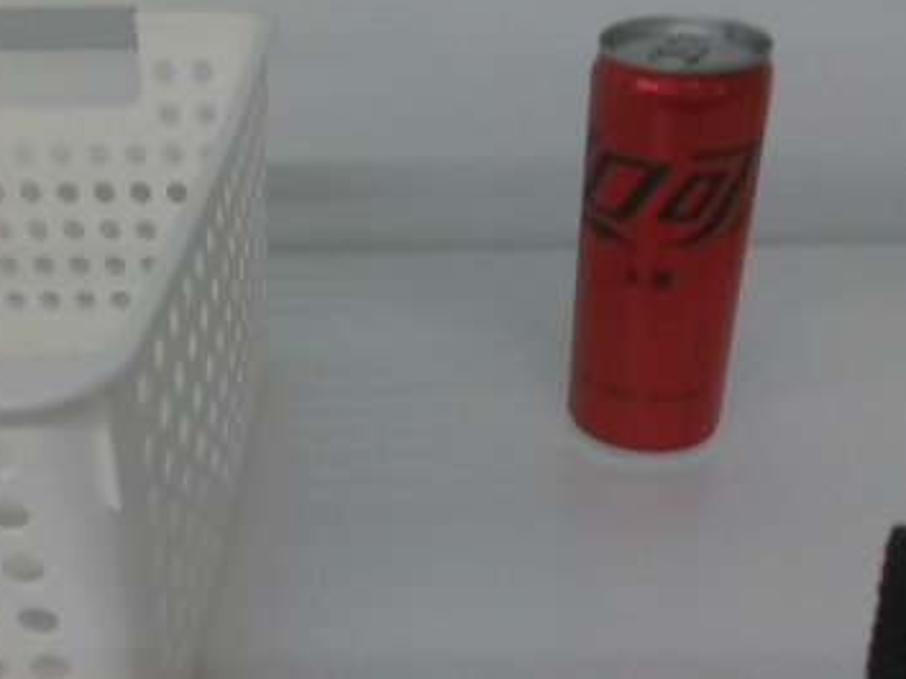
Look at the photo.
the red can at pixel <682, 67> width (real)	5.3 cm
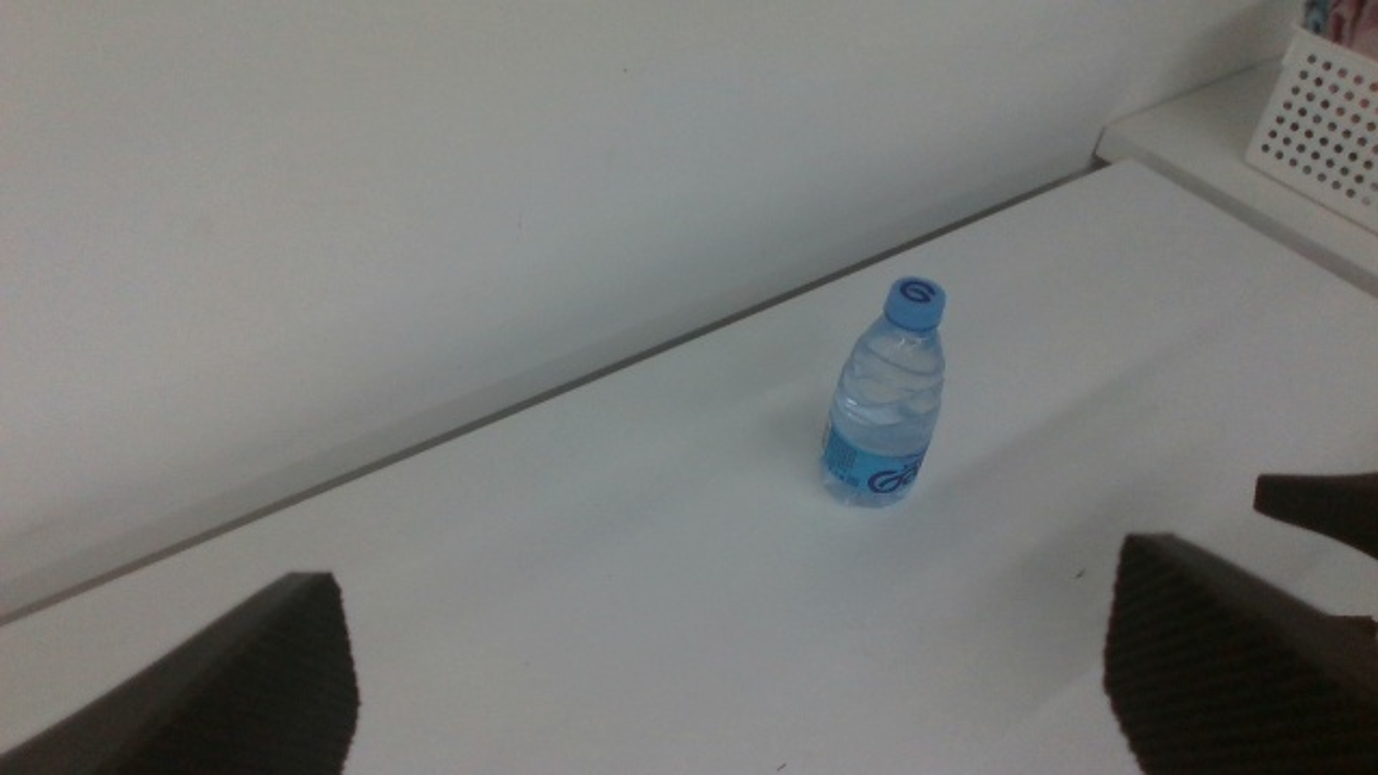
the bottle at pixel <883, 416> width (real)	6.0 cm
